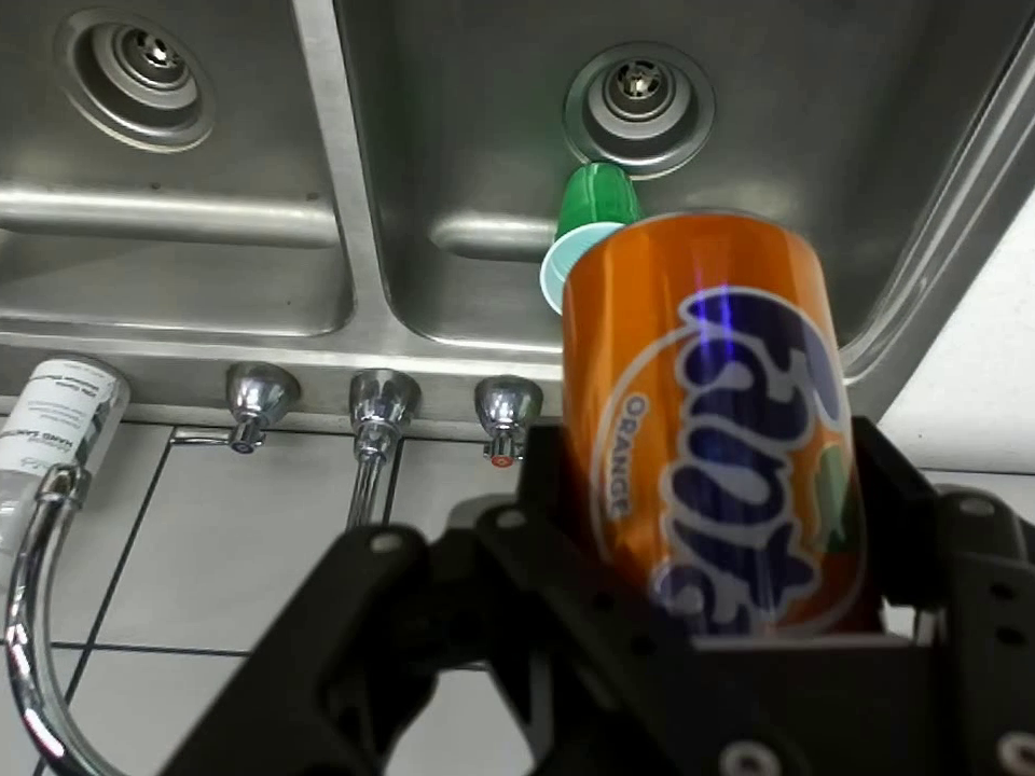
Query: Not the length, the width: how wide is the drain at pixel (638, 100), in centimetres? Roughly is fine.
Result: Looks like 11 centimetres.
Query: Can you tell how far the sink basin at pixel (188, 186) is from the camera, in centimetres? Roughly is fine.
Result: Somewhere near 65 centimetres.
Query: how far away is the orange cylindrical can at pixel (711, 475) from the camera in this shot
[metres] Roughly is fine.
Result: I'd estimate 0.13 metres.
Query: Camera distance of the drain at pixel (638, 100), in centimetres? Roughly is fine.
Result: Roughly 64 centimetres from the viewpoint.
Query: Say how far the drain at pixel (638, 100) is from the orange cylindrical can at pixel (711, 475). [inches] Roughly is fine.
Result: They're about 22 inches apart.
